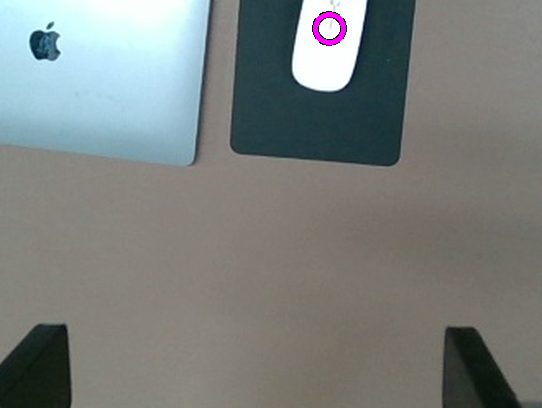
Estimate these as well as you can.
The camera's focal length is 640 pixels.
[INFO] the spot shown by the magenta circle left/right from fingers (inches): 1.6 right
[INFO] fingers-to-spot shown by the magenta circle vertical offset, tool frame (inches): 4.2 up
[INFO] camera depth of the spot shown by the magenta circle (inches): 22.8
